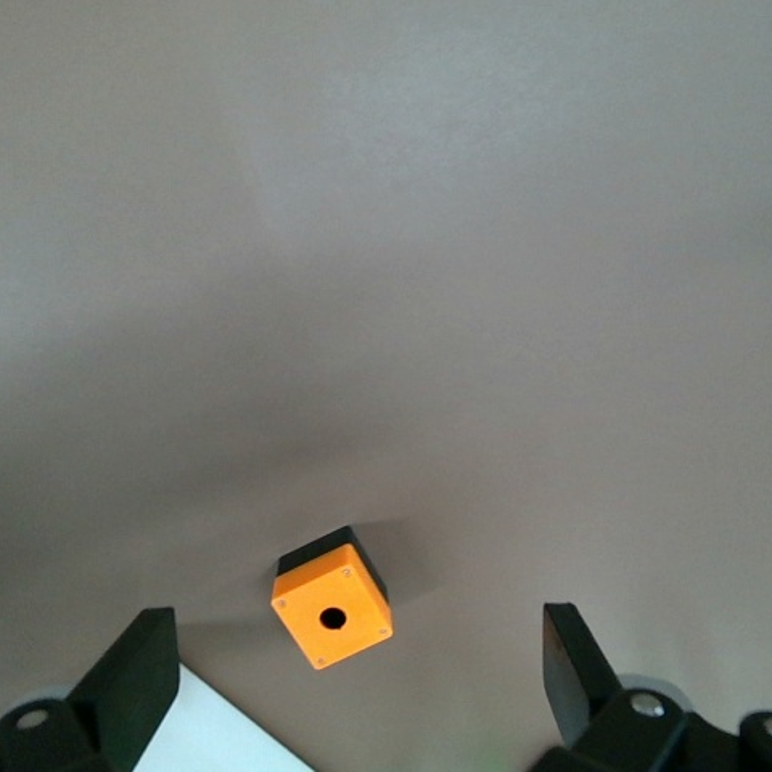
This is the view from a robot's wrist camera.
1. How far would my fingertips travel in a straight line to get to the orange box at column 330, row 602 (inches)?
13.9 in
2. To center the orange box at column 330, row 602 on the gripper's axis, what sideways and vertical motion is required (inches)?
left: 1.7 in / down: 5.9 in
